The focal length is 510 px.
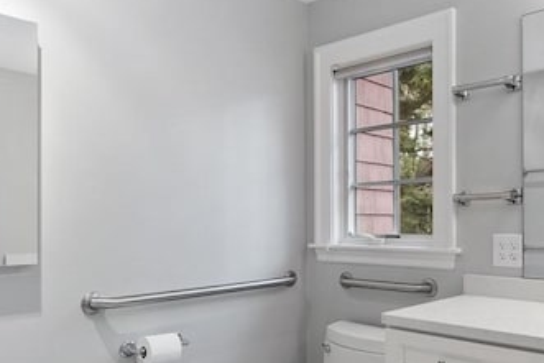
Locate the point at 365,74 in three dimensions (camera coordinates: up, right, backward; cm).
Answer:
(49, 44, -237)

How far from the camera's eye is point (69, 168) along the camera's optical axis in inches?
72.1

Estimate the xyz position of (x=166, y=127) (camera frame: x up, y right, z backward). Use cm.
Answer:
(19, -37, -206)

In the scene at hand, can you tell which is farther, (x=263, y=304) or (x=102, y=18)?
(x=263, y=304)

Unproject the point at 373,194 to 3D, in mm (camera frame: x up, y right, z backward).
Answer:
(-63, 492, -2414)

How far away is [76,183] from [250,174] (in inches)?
28.2

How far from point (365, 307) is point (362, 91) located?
1.03 m

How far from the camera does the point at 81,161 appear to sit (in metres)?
1.86

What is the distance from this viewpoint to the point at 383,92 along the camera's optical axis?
2.43 meters

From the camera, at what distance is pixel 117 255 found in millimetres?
1900

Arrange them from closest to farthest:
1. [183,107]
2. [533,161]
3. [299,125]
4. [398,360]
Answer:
[398,360], [533,161], [183,107], [299,125]

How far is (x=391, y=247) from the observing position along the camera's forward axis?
2.09 m

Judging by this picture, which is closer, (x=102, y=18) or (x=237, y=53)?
(x=102, y=18)

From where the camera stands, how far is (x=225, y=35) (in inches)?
89.5

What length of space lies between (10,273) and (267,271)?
3.23 feet

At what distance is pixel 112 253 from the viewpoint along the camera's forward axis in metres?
1.89

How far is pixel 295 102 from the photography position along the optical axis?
8.23 ft

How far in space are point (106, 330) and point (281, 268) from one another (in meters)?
0.81

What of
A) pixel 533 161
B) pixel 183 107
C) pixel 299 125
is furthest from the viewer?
pixel 299 125

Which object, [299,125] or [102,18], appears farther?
[299,125]

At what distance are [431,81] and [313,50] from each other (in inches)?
25.2

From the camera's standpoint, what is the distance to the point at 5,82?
171 cm

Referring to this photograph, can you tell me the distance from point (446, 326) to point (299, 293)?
1.20 metres
